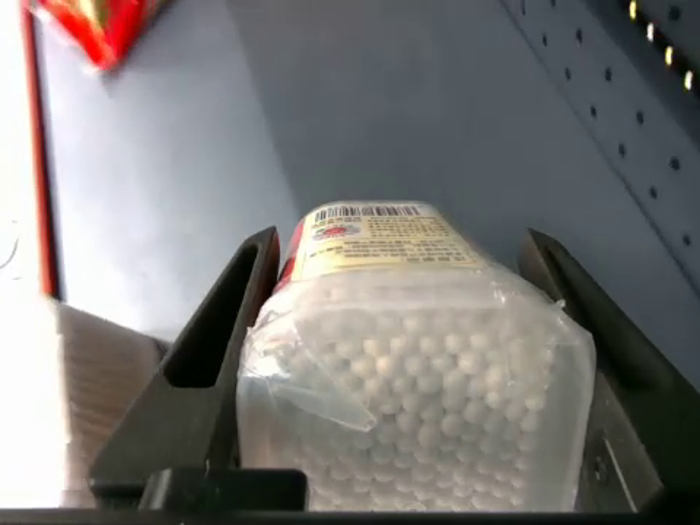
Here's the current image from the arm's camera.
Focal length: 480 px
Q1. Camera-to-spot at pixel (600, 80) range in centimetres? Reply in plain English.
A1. 22.5 centimeters.

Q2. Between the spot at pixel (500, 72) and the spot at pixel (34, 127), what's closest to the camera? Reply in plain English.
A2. The spot at pixel (500, 72), it seems.

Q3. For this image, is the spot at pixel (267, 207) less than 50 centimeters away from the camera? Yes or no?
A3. Yes

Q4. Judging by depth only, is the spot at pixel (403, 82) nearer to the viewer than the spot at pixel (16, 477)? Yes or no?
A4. No

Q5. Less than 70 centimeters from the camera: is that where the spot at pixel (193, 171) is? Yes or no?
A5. Yes

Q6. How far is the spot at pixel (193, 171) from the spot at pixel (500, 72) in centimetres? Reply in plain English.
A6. It comes to 18.0 centimeters.

